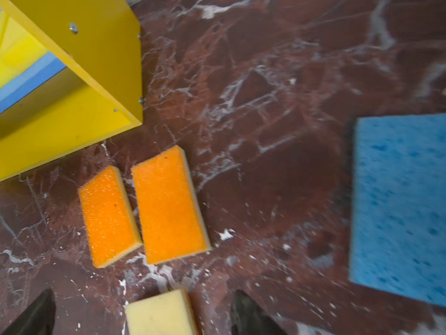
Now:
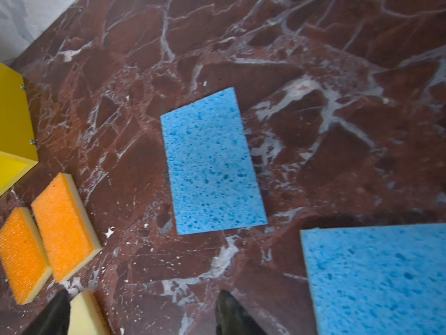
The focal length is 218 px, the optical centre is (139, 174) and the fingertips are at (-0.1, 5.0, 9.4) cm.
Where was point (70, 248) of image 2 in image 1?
[175, 235]
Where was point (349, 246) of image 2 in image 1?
out of view
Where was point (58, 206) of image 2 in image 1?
[167, 183]
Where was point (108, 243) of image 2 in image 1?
[221, 246]
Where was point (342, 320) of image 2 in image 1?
out of view
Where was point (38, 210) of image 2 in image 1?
[138, 177]
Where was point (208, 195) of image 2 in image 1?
[432, 251]
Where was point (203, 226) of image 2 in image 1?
[409, 290]
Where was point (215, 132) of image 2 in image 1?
out of view
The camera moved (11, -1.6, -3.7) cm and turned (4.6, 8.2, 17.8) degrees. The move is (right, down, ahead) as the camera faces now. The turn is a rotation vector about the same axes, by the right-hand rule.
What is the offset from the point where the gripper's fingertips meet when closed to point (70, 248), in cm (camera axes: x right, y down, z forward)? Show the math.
Match in image 1: (175, 235)
Lens distortion: small
Corrected for the turn = (175, 235) rotated by (-4.6, -8.2, -17.8) degrees = (164, 243)
Shift in x = 164 - 70 = 94 px
Pixels from centre = 164 - 139 = 25 px
Depth = (focal length * move right - pixels from centre * move ahead) / shift = (218 * 11 - 25 * (-3.7)) / 94 = (2398 - (-92.5)) / 94 = 2490.5 / 94 = 26.5 cm
Right of the camera: about -8.4 cm
Down from the camera: about 8.3 cm
Offset = (right, down, depth) - fingertips = (-8.4, 8.3, 26.5) - (-0.1, 5.0, 9.4) = (-8.3, 3.3, 17.1) cm
Between the fingers? no
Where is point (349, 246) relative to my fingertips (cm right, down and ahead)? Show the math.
Match in image 1: out of view, so can't triangulate
Depth: about 14.9 cm
Right of the camera: about 14.4 cm
Down from the camera: about 4.5 cm
Offset = (right, down, depth) - fingertips = (14.4, 4.5, 14.9) - (-0.1, 5.0, 9.4) = (14.5, -0.5, 5.5) cm
Between the fingers? no
